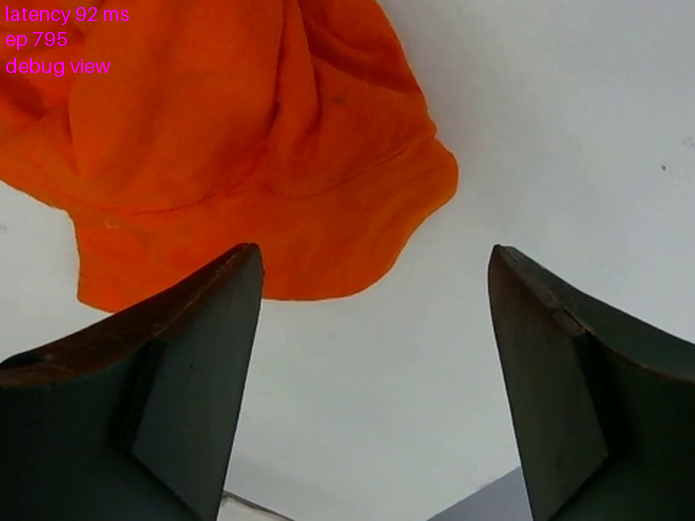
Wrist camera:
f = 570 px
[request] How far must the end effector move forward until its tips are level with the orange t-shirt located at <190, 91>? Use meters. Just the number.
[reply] 0.056
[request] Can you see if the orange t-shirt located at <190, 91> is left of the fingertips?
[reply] Yes
